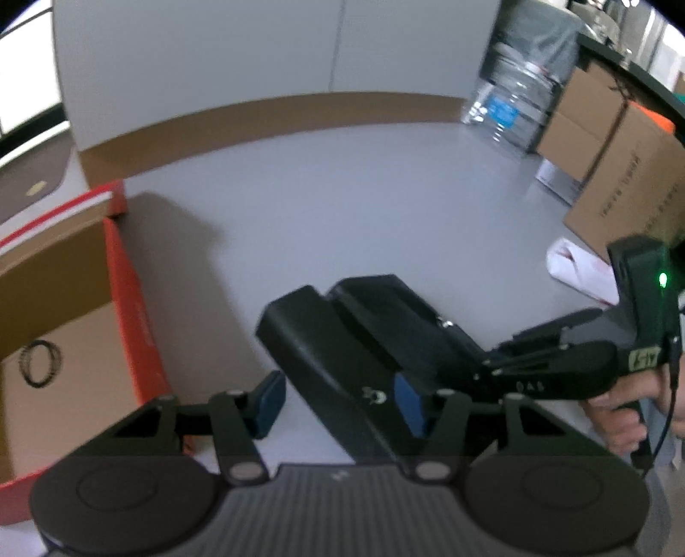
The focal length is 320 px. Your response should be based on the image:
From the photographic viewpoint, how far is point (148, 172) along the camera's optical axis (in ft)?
1.477

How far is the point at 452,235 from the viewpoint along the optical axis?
1.443 ft

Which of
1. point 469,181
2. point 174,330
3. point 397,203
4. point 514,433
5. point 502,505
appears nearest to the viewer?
point 502,505

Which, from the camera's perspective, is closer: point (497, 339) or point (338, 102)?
point (497, 339)

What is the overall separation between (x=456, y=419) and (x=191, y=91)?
0.544 m

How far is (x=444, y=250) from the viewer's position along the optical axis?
416mm

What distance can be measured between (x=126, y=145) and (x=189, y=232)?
9.15 inches

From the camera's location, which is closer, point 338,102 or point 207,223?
point 207,223

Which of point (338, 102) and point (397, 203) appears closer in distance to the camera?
point (397, 203)

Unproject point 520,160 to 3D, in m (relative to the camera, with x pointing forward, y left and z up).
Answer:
(0.730, -0.513, 0.380)

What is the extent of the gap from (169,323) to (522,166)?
2.856 ft

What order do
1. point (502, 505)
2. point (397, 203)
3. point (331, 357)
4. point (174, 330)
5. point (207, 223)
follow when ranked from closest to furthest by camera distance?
1. point (502, 505)
2. point (331, 357)
3. point (174, 330)
4. point (207, 223)
5. point (397, 203)

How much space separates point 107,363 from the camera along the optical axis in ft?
0.798

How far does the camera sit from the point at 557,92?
62.6cm

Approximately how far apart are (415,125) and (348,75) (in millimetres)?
258

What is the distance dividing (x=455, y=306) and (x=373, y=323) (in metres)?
0.171

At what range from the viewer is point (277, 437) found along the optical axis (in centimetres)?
24.0

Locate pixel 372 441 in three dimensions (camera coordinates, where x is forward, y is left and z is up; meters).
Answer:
(0.190, -0.022, -0.095)

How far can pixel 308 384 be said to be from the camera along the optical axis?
215 mm

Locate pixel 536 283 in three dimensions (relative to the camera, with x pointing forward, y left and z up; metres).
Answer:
(0.411, -0.297, 0.017)

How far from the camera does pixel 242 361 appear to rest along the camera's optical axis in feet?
0.912

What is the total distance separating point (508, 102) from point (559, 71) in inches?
9.41

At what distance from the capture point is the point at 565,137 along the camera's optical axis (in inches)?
17.33
